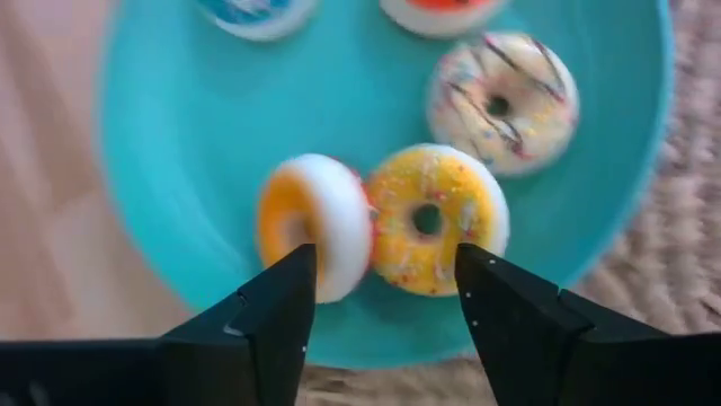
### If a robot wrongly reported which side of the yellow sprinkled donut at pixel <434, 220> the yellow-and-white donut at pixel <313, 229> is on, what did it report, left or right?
right

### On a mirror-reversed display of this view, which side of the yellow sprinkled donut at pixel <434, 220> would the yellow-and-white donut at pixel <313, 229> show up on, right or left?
right

